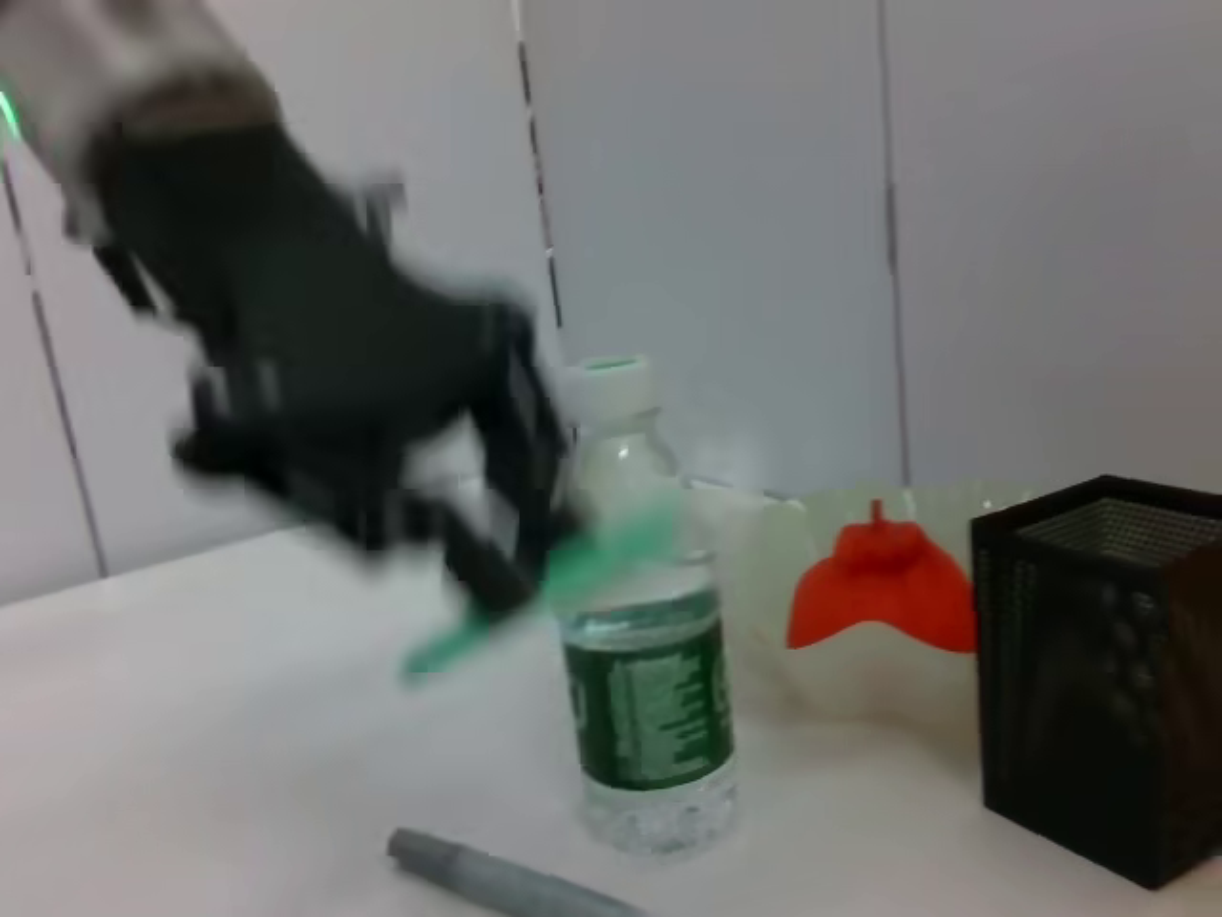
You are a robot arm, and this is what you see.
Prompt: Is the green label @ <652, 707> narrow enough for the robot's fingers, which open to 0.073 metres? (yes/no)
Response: yes

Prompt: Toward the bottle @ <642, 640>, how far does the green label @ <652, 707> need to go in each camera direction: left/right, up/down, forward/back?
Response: 0.003 metres left; 0.025 metres up; 0.005 metres back

